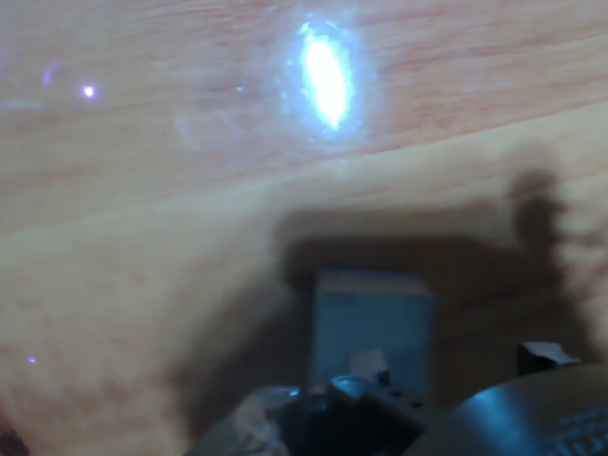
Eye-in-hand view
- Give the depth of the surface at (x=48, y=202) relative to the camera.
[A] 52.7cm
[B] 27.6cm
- [B] 27.6cm
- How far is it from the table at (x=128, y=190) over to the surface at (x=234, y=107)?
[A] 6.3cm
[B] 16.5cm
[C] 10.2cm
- [A] 6.3cm
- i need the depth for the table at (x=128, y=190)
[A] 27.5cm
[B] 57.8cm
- [A] 27.5cm
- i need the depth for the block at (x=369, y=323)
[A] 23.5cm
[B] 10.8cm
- [A] 23.5cm
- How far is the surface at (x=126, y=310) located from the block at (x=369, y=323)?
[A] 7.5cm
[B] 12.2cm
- [B] 12.2cm
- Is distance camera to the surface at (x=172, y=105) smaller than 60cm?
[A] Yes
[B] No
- [A] Yes
